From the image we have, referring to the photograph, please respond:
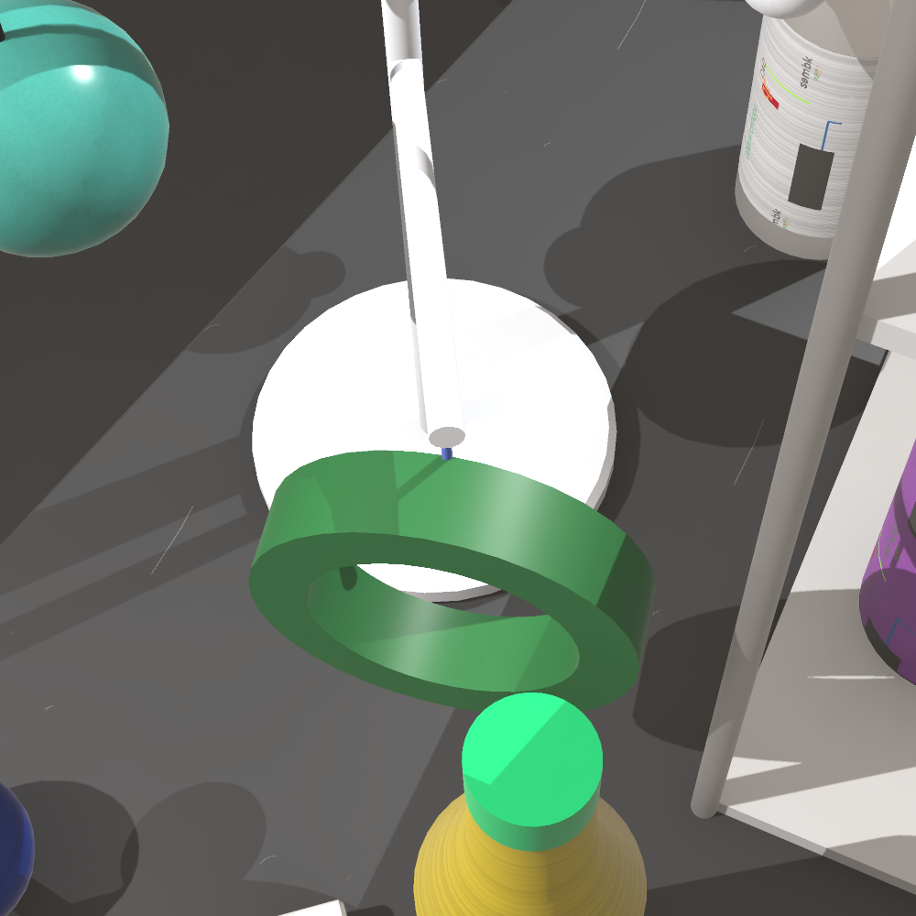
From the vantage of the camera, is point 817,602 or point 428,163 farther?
point 817,602

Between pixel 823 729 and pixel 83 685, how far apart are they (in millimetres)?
260

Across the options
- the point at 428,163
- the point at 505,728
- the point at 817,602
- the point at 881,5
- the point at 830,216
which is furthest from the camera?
the point at 830,216

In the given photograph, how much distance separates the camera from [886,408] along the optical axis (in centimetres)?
68.2

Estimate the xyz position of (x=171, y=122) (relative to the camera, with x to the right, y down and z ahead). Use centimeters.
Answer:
(-28.5, -33.4, 179.8)

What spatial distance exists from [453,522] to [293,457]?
0.237 m

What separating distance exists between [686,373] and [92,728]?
0.857 ft

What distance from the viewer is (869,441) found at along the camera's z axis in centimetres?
67.5

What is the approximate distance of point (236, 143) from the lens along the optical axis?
5.848ft

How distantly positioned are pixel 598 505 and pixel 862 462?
0.099m

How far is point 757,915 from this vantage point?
59.7cm

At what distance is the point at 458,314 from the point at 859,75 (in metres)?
0.175

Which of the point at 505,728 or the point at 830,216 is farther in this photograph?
the point at 830,216

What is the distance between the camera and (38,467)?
5.270ft

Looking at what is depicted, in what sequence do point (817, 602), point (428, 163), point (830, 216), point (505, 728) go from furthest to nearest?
point (830, 216) > point (817, 602) > point (428, 163) > point (505, 728)

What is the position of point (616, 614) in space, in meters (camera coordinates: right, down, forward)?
(0.040, 0.040, 0.459)

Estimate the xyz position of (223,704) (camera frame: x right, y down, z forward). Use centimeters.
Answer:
(-8.3, 8.7, 63.9)

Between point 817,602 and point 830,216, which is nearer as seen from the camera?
point 817,602

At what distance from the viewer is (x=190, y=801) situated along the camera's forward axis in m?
0.622

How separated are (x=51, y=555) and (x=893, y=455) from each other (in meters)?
0.315

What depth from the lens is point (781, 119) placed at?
669mm

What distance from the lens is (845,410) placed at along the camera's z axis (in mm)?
692

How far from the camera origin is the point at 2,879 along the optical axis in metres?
0.570
